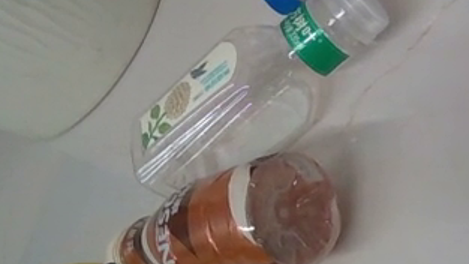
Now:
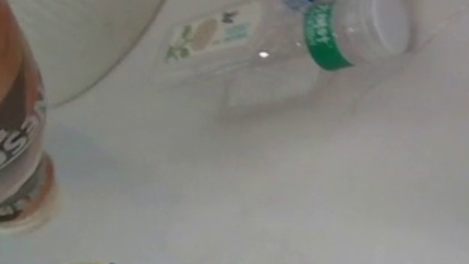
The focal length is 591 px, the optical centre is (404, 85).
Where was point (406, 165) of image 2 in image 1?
[412, 167]
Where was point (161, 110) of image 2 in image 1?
hidden
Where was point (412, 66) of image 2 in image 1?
[409, 62]
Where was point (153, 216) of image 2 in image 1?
hidden
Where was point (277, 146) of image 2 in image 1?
hidden
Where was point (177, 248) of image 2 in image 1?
out of view
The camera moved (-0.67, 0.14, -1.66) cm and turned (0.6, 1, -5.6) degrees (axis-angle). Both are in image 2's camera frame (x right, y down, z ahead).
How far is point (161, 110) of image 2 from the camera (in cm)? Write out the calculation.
Same point in image 1: hidden, so can't triangulate
Depth by eye: about 44.7 cm
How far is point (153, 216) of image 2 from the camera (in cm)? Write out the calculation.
Same point in image 1: hidden, so can't triangulate
Depth by eye: about 38.9 cm
